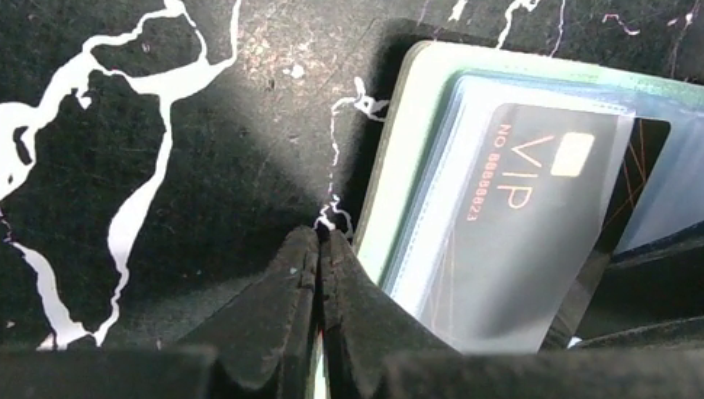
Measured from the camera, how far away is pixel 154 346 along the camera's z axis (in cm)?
14.9

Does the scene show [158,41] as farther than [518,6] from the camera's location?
No

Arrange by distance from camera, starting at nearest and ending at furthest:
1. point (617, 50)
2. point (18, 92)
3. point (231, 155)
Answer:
point (18, 92)
point (231, 155)
point (617, 50)

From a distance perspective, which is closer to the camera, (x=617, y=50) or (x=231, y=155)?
(x=231, y=155)

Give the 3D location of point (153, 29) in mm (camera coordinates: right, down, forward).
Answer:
(-36, -31, 112)

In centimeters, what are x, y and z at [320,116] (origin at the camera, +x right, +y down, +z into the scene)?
(-0.7, -1.8, 13.5)

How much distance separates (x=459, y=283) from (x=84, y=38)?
0.348ft

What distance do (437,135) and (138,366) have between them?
0.374 ft

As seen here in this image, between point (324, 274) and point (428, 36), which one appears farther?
point (428, 36)

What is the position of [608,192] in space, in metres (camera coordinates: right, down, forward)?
(0.067, -0.002, 0.167)

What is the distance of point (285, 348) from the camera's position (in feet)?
0.255

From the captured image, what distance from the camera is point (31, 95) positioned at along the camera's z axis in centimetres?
10.9

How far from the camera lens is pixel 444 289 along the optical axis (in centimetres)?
16.3

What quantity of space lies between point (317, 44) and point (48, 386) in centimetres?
10.3

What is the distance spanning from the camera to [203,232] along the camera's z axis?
0.139 m

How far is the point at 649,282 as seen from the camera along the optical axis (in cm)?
17.5

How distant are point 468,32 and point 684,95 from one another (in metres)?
0.069

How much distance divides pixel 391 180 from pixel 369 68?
26mm

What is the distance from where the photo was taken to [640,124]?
162 millimetres

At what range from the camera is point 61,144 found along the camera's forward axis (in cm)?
11.6

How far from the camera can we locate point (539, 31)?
145 millimetres

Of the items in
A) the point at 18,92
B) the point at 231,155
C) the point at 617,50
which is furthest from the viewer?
the point at 617,50

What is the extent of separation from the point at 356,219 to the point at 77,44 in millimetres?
74
